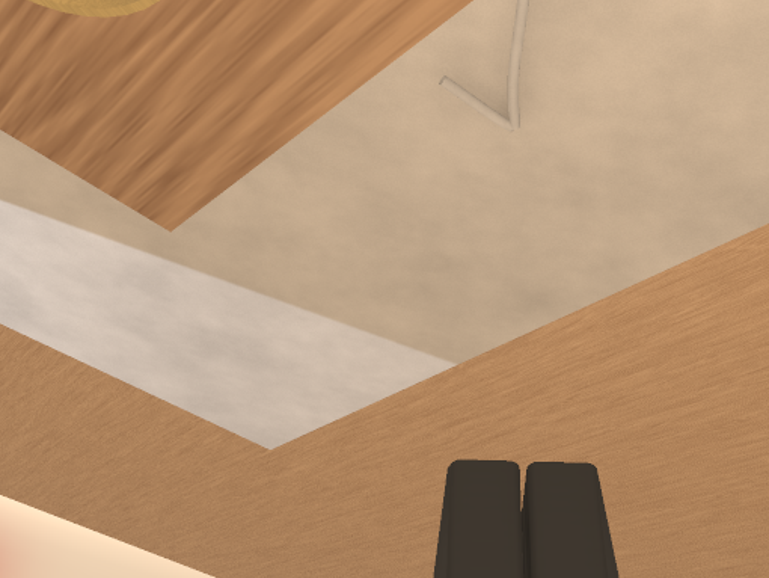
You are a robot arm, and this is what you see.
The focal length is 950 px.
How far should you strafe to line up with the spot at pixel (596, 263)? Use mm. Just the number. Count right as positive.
+57
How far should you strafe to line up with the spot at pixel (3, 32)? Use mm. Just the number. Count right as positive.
-216
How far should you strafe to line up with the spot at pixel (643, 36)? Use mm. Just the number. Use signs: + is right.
+57
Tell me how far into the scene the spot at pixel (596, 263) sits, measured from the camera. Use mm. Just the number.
483
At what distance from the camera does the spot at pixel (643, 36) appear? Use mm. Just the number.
361
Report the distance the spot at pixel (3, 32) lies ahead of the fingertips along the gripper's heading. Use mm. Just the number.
304
